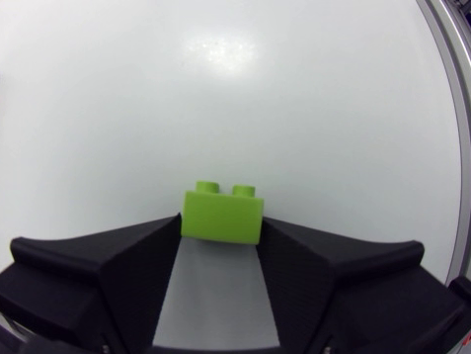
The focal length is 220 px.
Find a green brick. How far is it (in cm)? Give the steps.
Location: (222, 217)
Opposite edges: (183, 208), (261, 216)
Span in pixels = sqrt((261 - 183)**2 + (216 - 208)**2) = 78 px
Real span ~ 3.3 cm
Distance from the camera = focal length * real span / span in pixels = 220 * 3.3 / 78 = 9.3 cm
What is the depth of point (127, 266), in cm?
5.0
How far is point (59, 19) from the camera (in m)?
0.148
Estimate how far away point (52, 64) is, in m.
0.139
